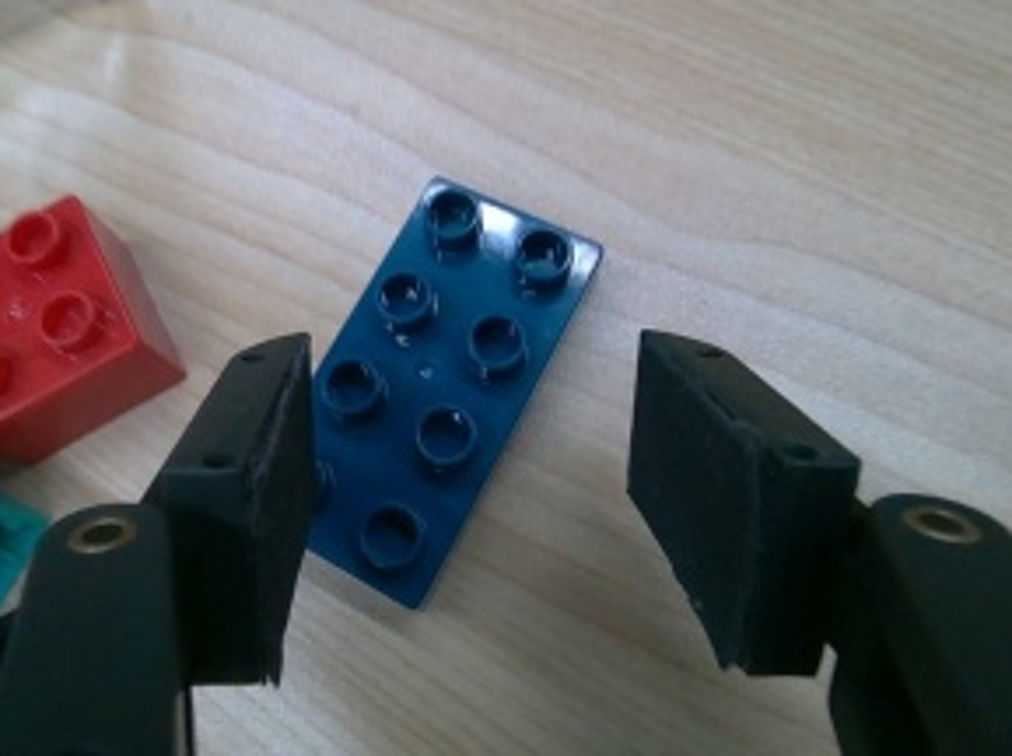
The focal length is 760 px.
i need the depth for the dark blue flat brick located at (453, 379)
Answer:
~11.9 centimeters
Report the longest visible dimension of the dark blue flat brick located at (453, 379).
Answer:
~6.3 centimeters
